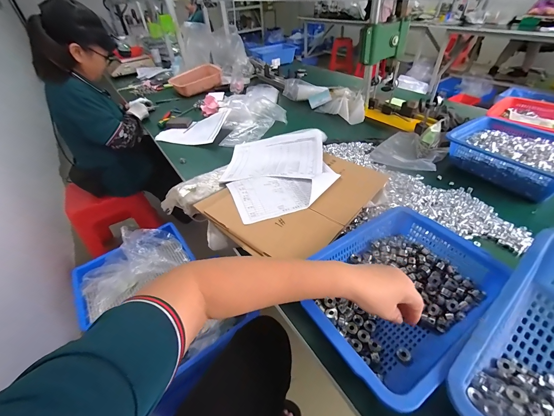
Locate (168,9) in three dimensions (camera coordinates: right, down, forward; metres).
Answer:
(-0.561, -1.028, 1.305)

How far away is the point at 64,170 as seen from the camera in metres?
1.27

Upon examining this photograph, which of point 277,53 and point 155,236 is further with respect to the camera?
point 277,53

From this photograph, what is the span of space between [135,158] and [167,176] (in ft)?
0.71

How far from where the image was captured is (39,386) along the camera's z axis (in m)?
0.17

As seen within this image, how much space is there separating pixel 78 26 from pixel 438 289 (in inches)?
50.48

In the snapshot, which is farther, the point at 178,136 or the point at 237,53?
the point at 237,53

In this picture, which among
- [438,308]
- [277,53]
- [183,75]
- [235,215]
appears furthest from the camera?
[277,53]

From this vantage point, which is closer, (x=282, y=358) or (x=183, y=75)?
(x=282, y=358)

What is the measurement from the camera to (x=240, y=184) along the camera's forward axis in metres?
0.66

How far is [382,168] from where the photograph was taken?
0.77m

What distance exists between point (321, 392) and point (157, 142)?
118.9 centimetres

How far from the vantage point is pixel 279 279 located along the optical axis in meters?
0.34

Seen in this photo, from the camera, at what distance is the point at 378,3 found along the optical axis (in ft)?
2.70

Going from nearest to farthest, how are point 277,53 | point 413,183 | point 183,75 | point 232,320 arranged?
point 413,183 → point 232,320 → point 183,75 → point 277,53

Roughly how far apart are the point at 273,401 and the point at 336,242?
1.275 feet

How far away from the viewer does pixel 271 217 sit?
22.11 inches

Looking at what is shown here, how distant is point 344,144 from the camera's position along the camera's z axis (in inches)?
35.50

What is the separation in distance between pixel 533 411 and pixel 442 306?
149 mm

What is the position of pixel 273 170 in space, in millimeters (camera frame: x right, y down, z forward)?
(-10, -103, 704)

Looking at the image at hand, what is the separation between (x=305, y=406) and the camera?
3.189 ft

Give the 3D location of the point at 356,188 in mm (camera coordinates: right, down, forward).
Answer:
(202, -48, 641)

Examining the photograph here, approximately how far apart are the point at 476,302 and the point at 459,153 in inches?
19.63
